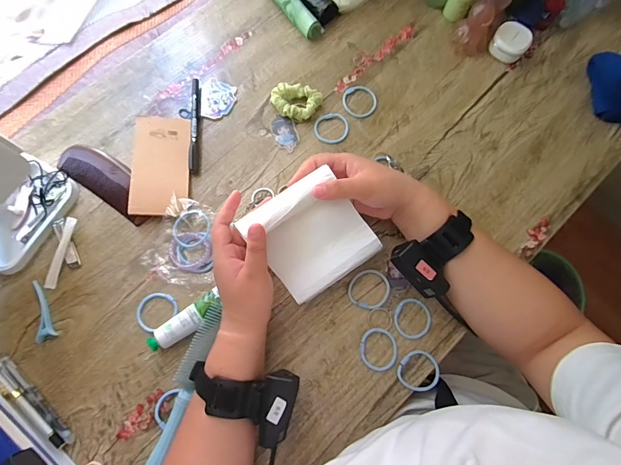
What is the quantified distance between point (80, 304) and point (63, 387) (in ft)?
0.31

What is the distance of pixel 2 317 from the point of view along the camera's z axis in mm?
424

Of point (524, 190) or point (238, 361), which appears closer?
point (238, 361)

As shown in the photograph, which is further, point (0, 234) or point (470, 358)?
point (470, 358)

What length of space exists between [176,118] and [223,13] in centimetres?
19.4

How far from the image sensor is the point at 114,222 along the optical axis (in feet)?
1.50

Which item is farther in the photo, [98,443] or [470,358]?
[470,358]

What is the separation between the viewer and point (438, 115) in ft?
1.67

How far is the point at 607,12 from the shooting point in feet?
1.85

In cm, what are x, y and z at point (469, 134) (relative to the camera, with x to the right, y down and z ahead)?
(22.8, -14.1, 50.7)

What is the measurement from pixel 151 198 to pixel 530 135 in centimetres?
53.0

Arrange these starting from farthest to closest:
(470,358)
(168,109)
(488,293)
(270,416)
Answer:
(470,358) > (168,109) > (488,293) > (270,416)

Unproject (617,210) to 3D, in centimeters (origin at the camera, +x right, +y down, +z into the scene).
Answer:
(98.3, -6.9, 112.5)

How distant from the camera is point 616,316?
1.19 m

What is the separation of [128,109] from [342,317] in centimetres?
41.3

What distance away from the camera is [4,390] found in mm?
393

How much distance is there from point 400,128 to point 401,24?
18.2 centimetres

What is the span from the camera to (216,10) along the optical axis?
541 mm

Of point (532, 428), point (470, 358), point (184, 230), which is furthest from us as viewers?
point (470, 358)

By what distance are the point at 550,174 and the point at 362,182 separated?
30.1 cm

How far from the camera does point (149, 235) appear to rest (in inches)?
17.94

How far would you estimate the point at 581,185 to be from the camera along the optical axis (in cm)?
48.4

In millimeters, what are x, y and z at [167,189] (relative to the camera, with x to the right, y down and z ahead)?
(-185, -55, 454)
